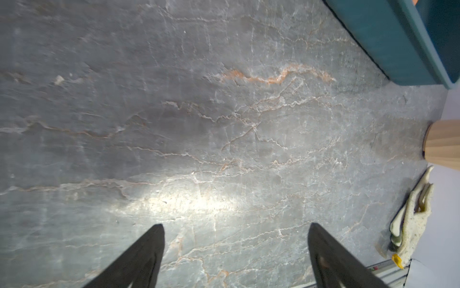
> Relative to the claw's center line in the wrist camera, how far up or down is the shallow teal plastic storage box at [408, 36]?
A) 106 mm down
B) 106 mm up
B
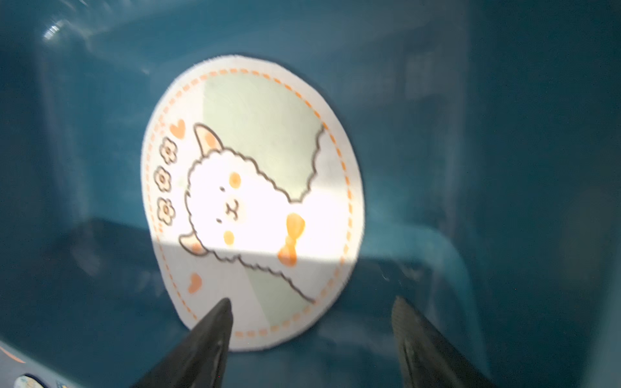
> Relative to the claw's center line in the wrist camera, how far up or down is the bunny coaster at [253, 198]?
19 mm up
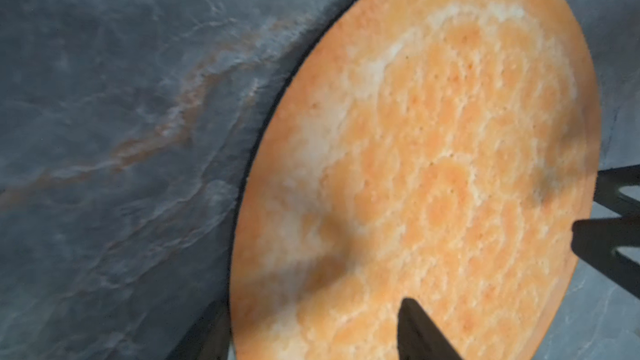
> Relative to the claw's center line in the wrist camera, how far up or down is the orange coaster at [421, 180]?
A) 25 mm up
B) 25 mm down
A
